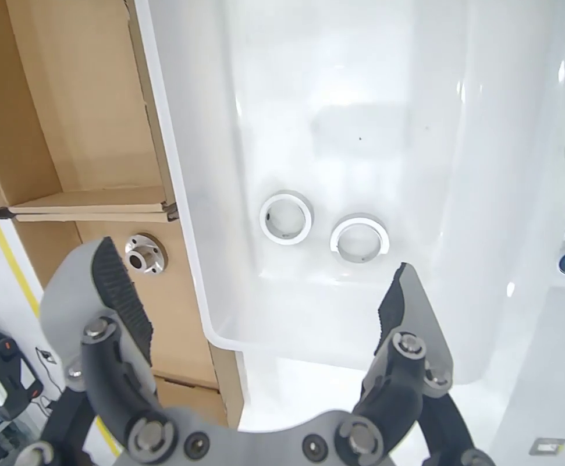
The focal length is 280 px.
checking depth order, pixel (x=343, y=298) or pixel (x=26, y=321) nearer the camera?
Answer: Pixel (x=343, y=298).
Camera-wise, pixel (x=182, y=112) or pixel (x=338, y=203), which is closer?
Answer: Pixel (x=182, y=112).
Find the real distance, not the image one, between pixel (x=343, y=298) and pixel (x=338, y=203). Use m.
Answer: 0.098 metres.
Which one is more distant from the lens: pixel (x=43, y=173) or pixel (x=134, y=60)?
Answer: Pixel (x=43, y=173).
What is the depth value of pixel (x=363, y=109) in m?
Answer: 0.224 metres.
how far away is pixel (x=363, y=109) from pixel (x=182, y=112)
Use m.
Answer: 0.135 metres.
